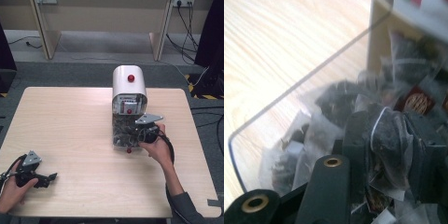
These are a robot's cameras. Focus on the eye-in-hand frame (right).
The surface at (403, 89) and the surface at (312, 49): distance, in centimetres? Leave out the unit.
16.5
Estimate how far from the lens the surface at (352, 153) is. (Unit: centimetres) Leave out the unit.
7.6
Estimate the camera's range to the surface at (418, 141). (Unit: centimetres) Leave out the unit.
7.6
how far is it the surface at (418, 141) to the surface at (430, 145)
(Unit: centimetres) Leave out the unit.
0.6
